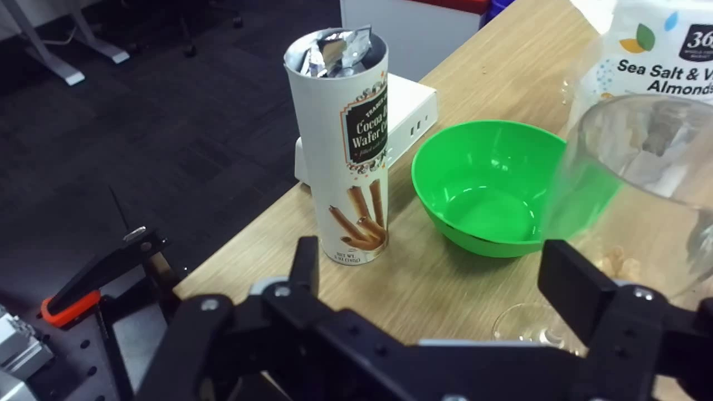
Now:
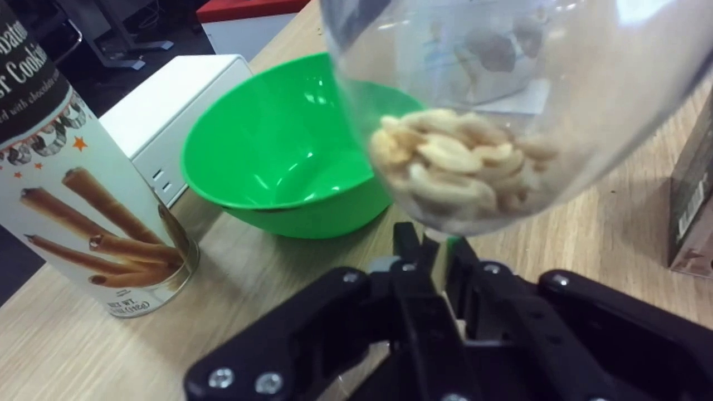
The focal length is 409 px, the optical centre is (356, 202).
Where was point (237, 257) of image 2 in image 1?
[417, 247]
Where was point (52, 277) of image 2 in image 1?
[281, 215]
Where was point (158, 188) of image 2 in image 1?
hidden
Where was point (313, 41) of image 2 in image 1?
[478, 79]
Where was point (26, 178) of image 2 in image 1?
[357, 181]
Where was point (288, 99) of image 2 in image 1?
[473, 145]
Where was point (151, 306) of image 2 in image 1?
[360, 262]
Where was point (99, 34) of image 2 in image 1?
out of view
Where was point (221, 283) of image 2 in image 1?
[406, 262]
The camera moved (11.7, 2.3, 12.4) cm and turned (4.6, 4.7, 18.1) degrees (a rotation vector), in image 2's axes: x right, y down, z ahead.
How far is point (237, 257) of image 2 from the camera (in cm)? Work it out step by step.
In image 1: (417, 247)
Lens distortion: small
Without the rotation = (417, 247) rotated by (-4.6, -4.7, -18.1) degrees = (400, 263)
Disparity in x = 400 - 237 = 163 px
Pixels from centre = 400 - 356 = 44 px
Depth = (focal length * move right - pixels from centre * move ahead) / disparity = (409 * 11.7 - 44 * 12.4) / 163 = (4785.3 - 545.6) / 163 = 4239.7 / 163 = 26.0 cm
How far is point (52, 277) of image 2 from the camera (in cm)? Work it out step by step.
In image 1: (281, 215)
Lens distortion: small
Without the rotation = (281, 215) rotated by (-4.6, -4.7, -18.1) degrees = (259, 277)
Disparity in x = 259 - 52 = 207 px
Pixels from centre = 259 - 356 = -97 px
Depth = (focal length * move right - pixels from centre * move ahead) / disparity = (409 * 11.7 - (-97) * 12.4) / 207 = (4785.3 - (-1202.8)) / 207 = 5988.1 / 207 = 28.9 cm
